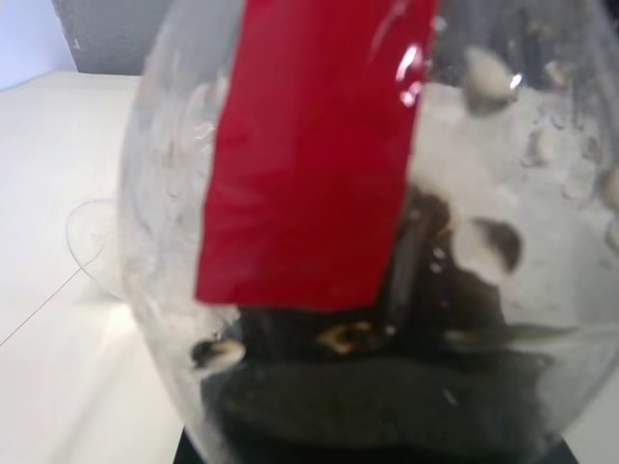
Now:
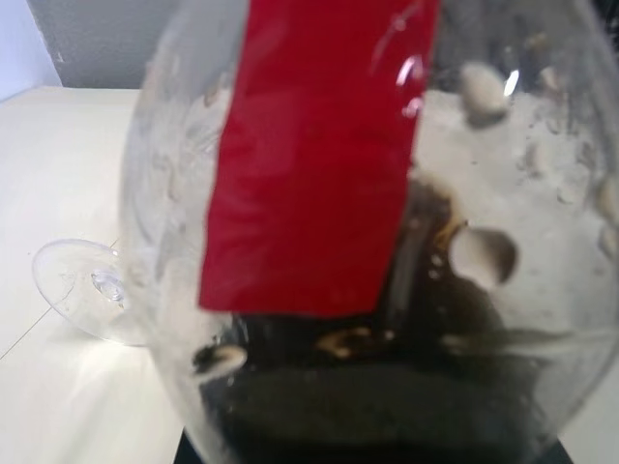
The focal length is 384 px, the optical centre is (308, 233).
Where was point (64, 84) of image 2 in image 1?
[79, 70]
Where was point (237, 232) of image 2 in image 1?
moved
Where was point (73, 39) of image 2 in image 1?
[91, 25]
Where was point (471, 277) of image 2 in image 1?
moved
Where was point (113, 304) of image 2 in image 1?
hidden
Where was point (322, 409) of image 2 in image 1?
on the gripper
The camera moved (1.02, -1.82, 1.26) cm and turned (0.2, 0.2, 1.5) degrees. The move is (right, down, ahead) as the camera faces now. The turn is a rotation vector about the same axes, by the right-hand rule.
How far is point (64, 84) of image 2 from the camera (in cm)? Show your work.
Match in image 1: (79, 70)
Lens distortion: small
Corrected for the turn = (79, 70) rotated by (-0.2, -0.2, -1.5) degrees = (73, 77)
Disparity in x = 73 − 64 = 9 px, too small to triangulate
Depth by eye ≈ 68.5 cm
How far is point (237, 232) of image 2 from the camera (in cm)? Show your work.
Match in image 1: it moved, so can't triangulate
Depth by eye ≈ 12.2 cm
